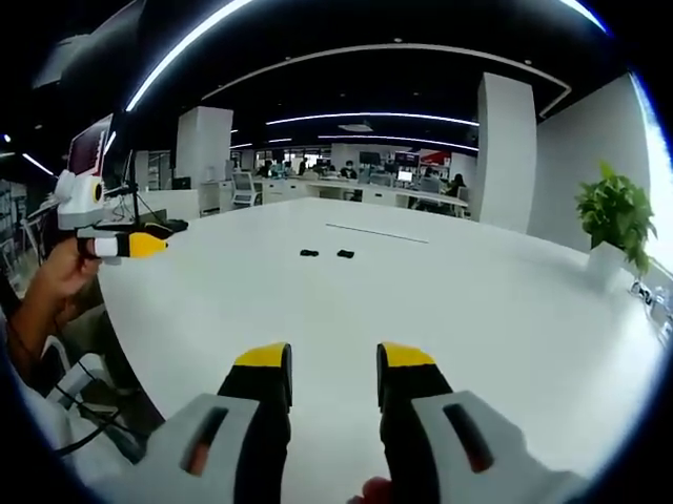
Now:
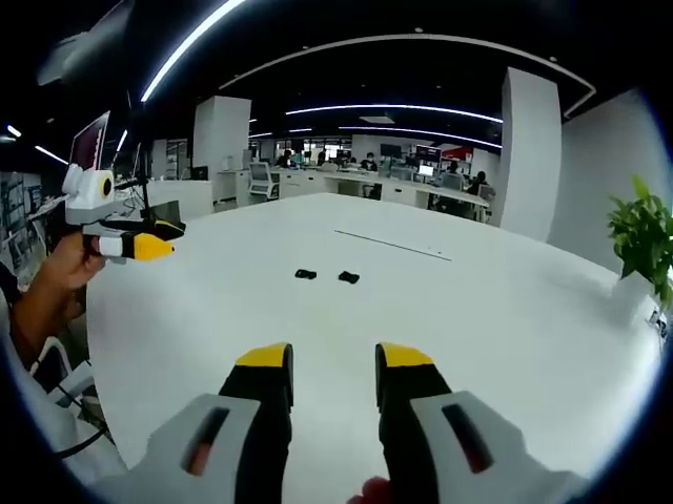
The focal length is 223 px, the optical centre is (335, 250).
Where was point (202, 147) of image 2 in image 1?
[185, 158]
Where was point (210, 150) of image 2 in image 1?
[193, 161]
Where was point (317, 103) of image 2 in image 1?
[297, 113]
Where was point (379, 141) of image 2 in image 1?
[358, 149]
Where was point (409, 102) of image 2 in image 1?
[387, 109]
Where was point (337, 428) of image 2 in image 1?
[358, 351]
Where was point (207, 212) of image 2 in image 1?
[196, 217]
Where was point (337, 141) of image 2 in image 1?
[316, 150]
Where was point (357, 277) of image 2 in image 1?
[352, 254]
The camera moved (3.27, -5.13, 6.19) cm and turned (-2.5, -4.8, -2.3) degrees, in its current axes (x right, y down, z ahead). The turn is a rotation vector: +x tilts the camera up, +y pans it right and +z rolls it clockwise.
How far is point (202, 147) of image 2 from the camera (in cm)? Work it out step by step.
In image 1: (185, 158)
Lens distortion: too large to triangulate
Depth by eye ≈ 402.6 cm
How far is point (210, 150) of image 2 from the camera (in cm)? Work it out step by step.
In image 1: (193, 161)
Lens distortion: too large to triangulate
Depth by eye ≈ 388.4 cm
